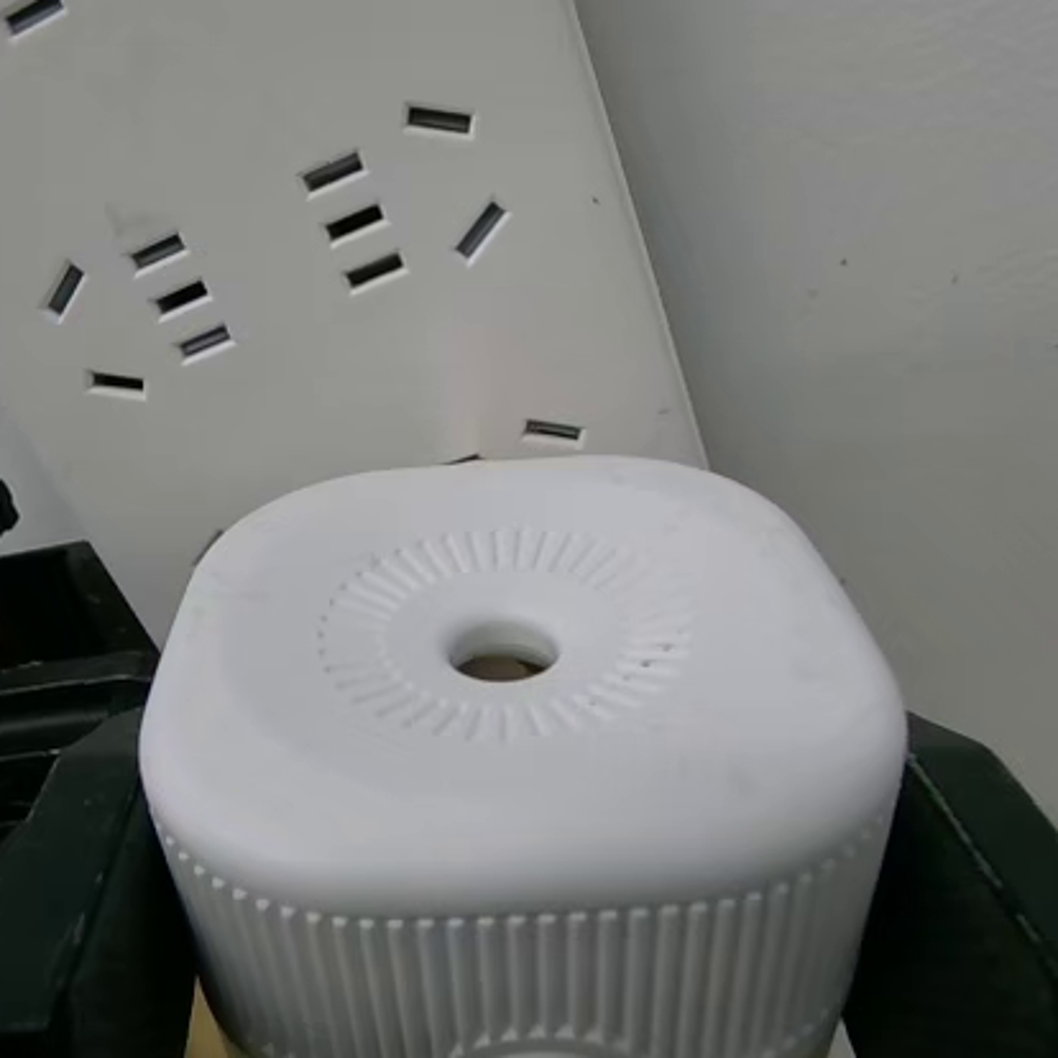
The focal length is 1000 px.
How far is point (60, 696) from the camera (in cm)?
14.4
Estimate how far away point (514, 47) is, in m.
0.10
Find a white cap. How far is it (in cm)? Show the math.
Location: (527, 926)
Edge pixels: (169, 853), (886, 816)
Span in pixels = √((886 - 169)² + (853 - 816)²) = 718 px
Real span ≈ 4.8 cm
Depth = focal length · real span / span in pixels = 1000 · 4.8 / 718 = 6.7 cm
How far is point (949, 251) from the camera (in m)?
0.14
